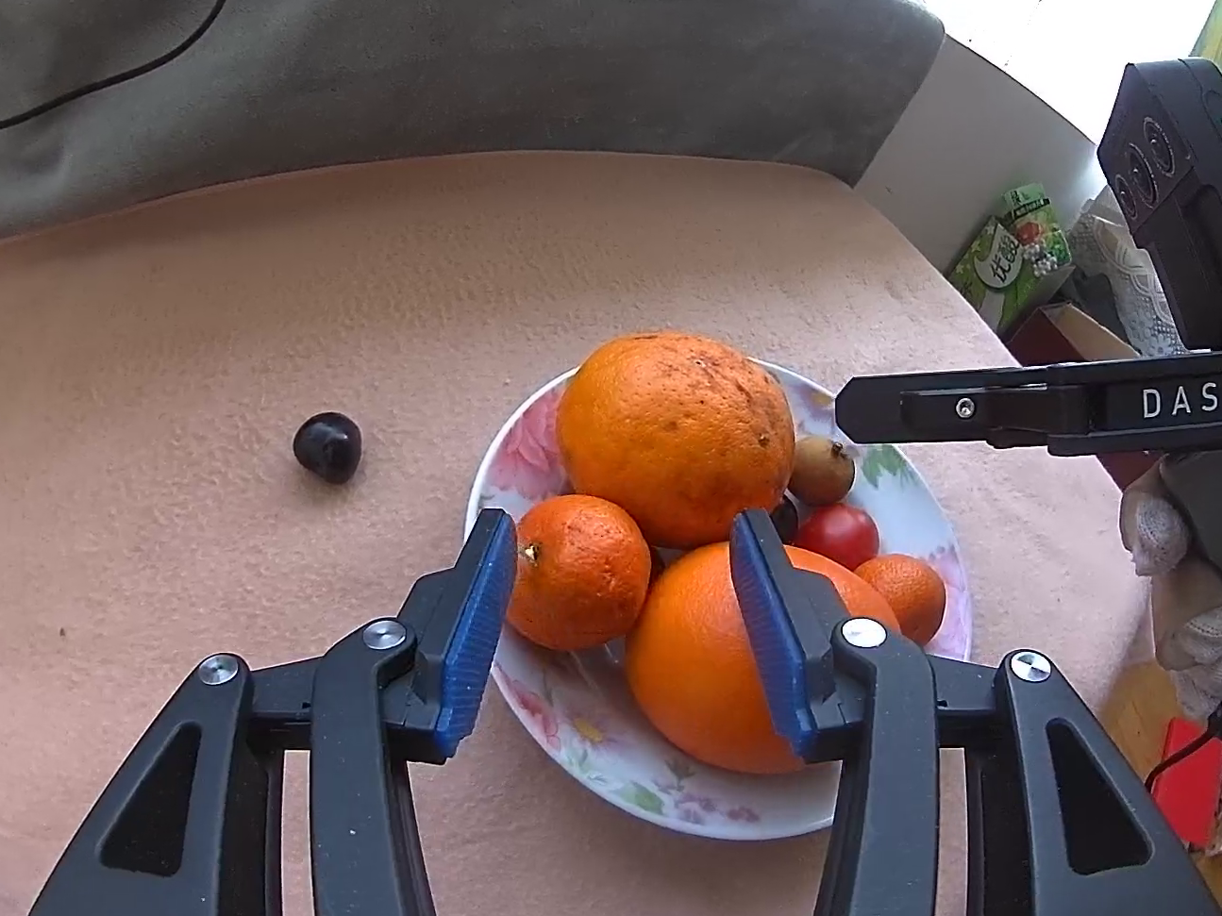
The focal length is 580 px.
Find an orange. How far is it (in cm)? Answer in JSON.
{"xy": [674, 425], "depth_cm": 14.9}
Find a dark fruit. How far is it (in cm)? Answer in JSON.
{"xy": [328, 443], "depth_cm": 17.2}
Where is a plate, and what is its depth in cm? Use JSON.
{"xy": [575, 703], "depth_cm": 13.6}
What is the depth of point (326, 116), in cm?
23.0
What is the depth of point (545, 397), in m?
0.198
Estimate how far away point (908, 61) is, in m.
0.387
